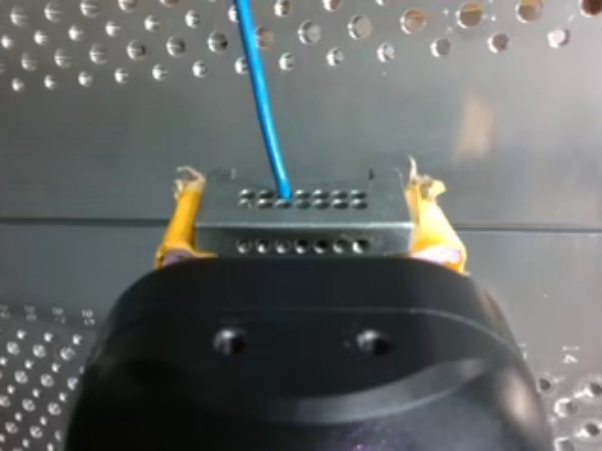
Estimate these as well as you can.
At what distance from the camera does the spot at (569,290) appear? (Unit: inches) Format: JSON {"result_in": 8.9}
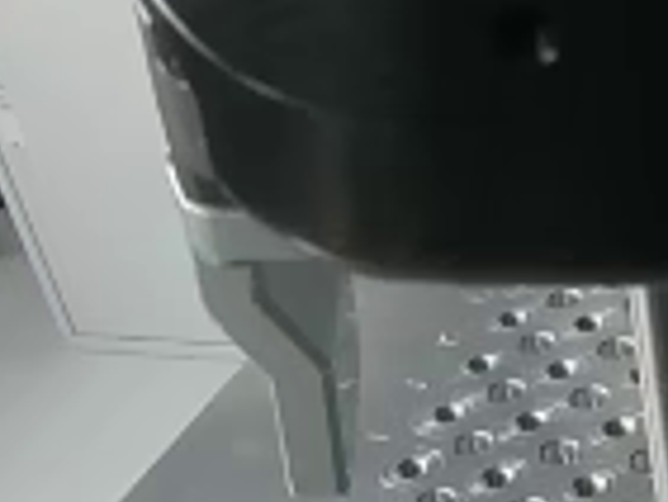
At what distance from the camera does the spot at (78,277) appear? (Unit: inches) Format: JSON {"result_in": 70.6}
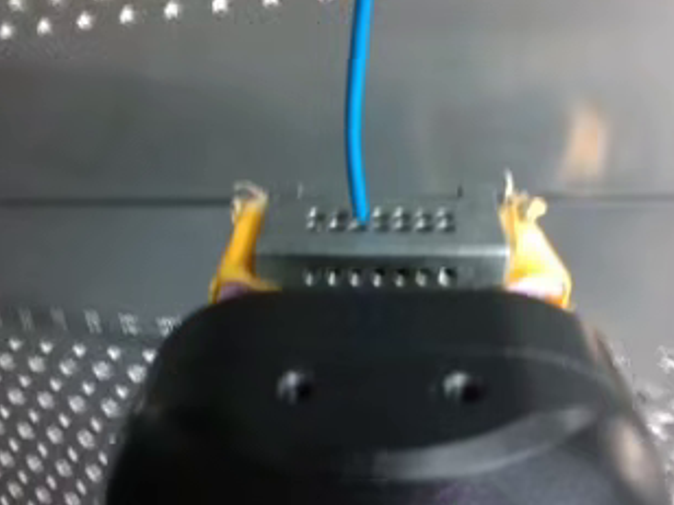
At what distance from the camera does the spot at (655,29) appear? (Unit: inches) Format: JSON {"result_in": 7.3}
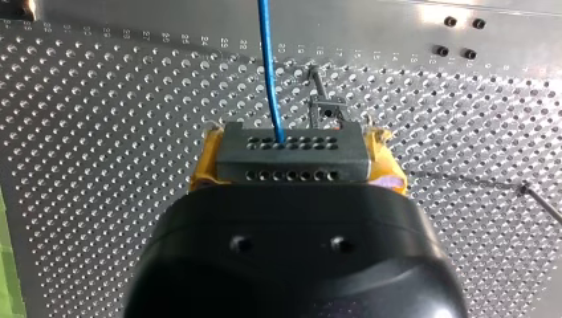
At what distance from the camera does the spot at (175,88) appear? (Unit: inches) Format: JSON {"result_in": 17.2}
